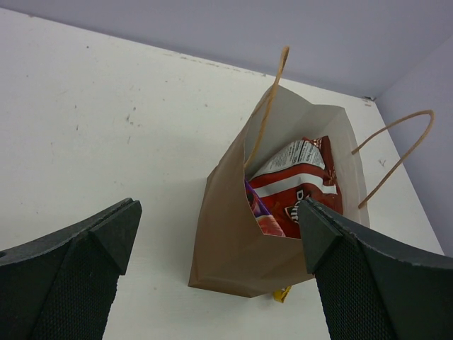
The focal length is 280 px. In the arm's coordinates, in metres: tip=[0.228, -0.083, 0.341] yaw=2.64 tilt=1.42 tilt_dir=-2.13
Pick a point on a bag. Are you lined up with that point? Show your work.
Bag: pixel (241, 261)
Where the gripper would land, going straight down: (141, 301)
Gap right in the picture: about 0.080 m
Gap up in the picture: about 0.020 m
Picture right, in the arm's axes = (cos(yaw), sin(yaw)) = (cos(2.64), sin(2.64)) = (-0.877, 0.481)
Picture up, in the arm's axes = (-sin(yaw), cos(yaw)) = (-0.481, -0.877)
Move = gap right * picture right + gap up * picture up = 0.080 * (-0.877, 0.481) + 0.020 * (-0.481, -0.877) = (-0.080, 0.021) m
Goal = tip + move = (0.228, -0.083) + (-0.080, 0.021) = (0.148, -0.062) m
Distance to move = sqrt((-0.080)^2 + 0.021^2) = 0.083 m
Lined up (within 0.02 m)? 0.083 >= 0.02, so no
